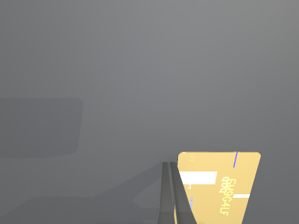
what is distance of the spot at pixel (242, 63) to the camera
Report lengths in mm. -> 93 millimeters
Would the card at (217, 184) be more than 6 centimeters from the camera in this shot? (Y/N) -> Y
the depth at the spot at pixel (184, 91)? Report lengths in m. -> 0.099 meters
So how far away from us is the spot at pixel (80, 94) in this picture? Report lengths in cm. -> 10.0 centimeters
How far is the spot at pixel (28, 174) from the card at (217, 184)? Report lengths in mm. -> 134 millimeters
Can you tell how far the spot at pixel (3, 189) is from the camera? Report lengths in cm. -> 12.7 centimeters
